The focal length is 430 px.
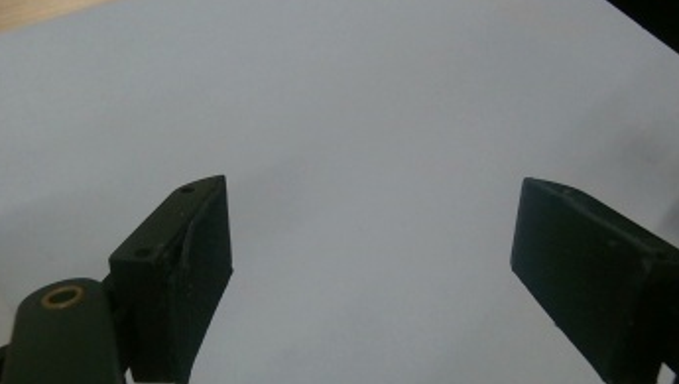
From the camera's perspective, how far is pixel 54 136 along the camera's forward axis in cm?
24.1

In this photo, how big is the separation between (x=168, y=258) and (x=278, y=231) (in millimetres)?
178

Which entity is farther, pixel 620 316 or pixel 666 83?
pixel 666 83

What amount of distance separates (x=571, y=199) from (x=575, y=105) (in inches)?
13.19

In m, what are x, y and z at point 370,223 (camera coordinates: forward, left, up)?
(0.263, -0.019, -0.019)

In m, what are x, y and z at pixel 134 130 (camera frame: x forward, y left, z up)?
(0.255, 0.124, 0.037)

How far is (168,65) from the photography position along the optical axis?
0.932 ft

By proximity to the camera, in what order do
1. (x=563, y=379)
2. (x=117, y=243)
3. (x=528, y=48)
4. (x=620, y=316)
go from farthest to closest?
(x=528, y=48) > (x=563, y=379) > (x=117, y=243) > (x=620, y=316)

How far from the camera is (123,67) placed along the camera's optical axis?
0.275 m

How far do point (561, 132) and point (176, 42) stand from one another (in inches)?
11.97

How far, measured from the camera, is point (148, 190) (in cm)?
23.9

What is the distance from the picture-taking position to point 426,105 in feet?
1.067

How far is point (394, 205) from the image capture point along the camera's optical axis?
0.273 meters

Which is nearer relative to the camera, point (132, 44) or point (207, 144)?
point (207, 144)

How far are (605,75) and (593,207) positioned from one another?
0.392 meters

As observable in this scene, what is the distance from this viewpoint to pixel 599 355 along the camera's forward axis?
0.077 metres

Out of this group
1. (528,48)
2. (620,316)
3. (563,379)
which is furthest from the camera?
(528,48)

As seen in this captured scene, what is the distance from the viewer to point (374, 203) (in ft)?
0.889

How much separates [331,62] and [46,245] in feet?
0.722

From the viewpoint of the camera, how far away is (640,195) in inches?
13.25

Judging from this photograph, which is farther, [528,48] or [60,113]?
[528,48]

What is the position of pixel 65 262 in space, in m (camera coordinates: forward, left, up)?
(0.210, 0.138, -0.036)

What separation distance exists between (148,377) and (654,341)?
0.085 m
